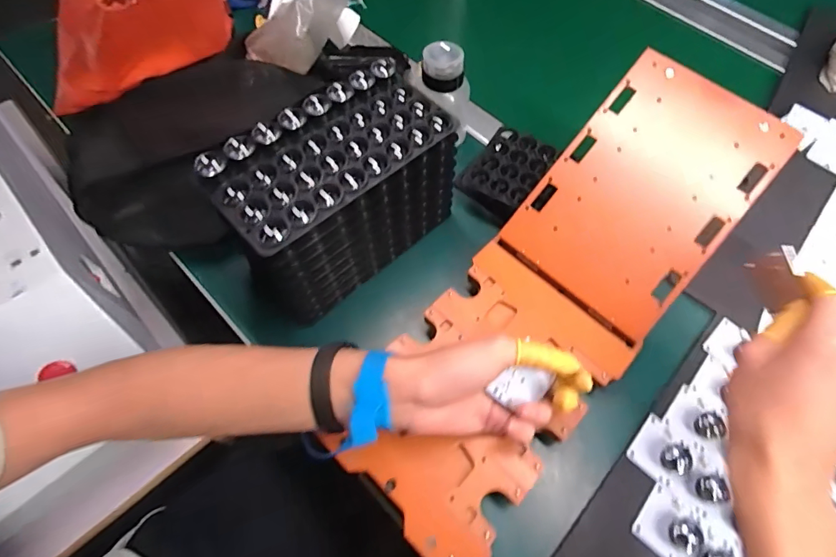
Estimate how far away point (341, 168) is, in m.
0.366
